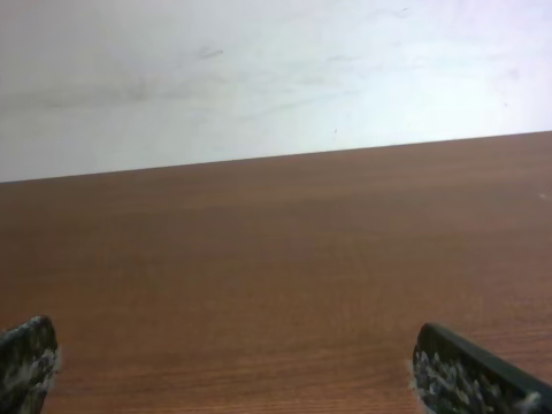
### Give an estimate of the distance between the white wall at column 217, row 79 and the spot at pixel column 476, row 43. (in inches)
15in.

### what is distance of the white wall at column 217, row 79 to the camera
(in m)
0.56m.

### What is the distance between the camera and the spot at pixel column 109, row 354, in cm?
29cm.

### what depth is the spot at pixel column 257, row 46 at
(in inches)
21in.

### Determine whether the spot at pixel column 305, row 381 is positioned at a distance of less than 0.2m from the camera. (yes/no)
No.

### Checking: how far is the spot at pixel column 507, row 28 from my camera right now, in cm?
56cm.

